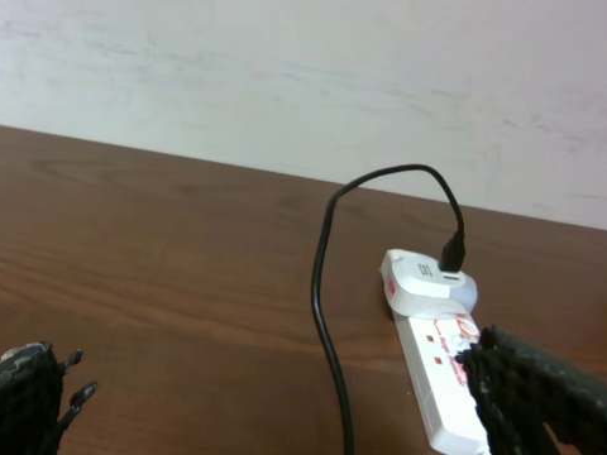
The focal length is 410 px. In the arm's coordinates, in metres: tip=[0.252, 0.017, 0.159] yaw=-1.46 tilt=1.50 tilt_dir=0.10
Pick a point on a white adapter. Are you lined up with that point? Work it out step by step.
White adapter: at (431, 296)
Where the gripper would land if lowered vertically: below the image
Gap right in the image ≈ 0.157 m
Gap up in the image ≈ 0.199 m
Image right, in the arm's axes = (cos(yaw), sin(yaw)) = (cos(-1.46), sin(-1.46)) = (0.111, -0.994)
Image up, in the arm's axes = (-sin(yaw), cos(yaw)) = (0.994, 0.111)
Move = gap right · image right + gap up · image up = 0.157 · (0.111, -0.994) + 0.199 · (0.994, 0.111) = (0.215, -0.134) m
New position = tip + move = (0.252, 0.017) + (0.215, -0.134) = (0.467, -0.117) m
Length of the move = √(0.215² + (-0.134)²) = 0.253 m
Lined up (within 0.02 m)? 0.253 ≥ 0.02, so no
